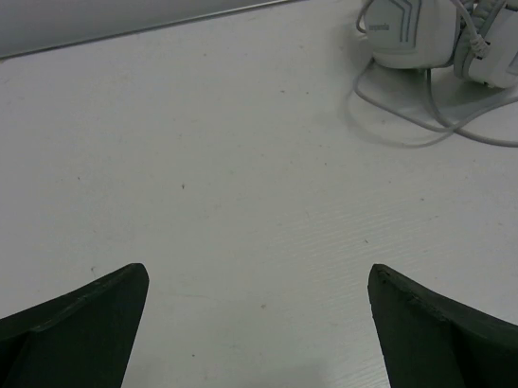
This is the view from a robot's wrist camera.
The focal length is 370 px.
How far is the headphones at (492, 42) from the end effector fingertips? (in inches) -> I estimate 11 in.
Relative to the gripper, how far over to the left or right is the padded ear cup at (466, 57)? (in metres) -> Around 0.17 m to the right.
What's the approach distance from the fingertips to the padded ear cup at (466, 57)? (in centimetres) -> Close to 21 cm.
